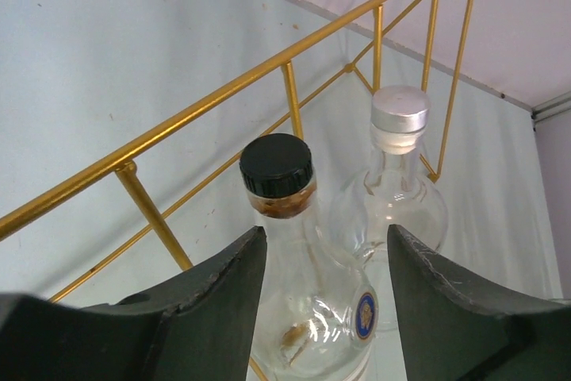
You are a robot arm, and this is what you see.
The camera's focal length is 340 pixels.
Question: Which horizontal direction in the frame leads the black cap at (276, 162) to the rack at (117, 163)?
Answer: Left.

Question: The silver-capped bottle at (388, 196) stays put; if you carried the rack at (117, 163) there, would you move it right or left across the image?
Answer: Right.

Question: hey, quick one: if someone slid the rack at (117, 163) over to the silver-capped bottle, would it be getting closer to the camera or farther from it?
Answer: Farther.

Question: In comparison to the black cap at (276, 162), how is the silver-capped bottle placed relative to the camera: farther or closer?
Answer: Farther.

Question: Looking at this image, is the black cap at (276, 162) too wide for a gripper whose fingers open to 0.015 m?
Answer: Yes.

